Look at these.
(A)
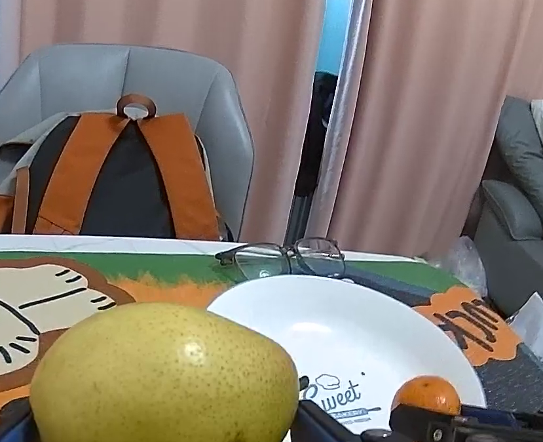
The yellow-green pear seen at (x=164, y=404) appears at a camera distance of four inches.
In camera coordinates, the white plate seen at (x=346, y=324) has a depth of fifteen inches.
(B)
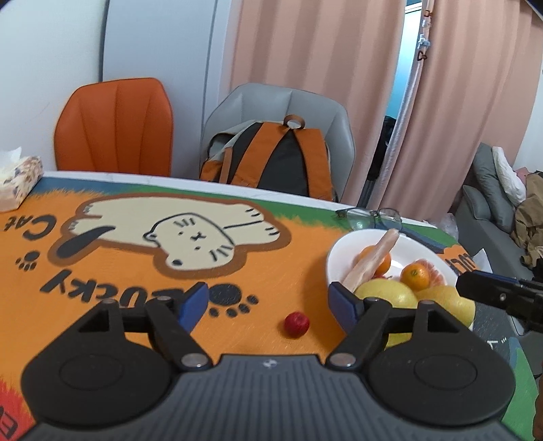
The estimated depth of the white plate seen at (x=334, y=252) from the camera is eleven inches.
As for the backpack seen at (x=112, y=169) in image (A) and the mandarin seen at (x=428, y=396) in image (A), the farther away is the backpack.
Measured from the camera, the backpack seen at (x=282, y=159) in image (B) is twenty-six inches away.
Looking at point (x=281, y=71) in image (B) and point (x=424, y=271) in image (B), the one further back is point (x=281, y=71) in image (B).
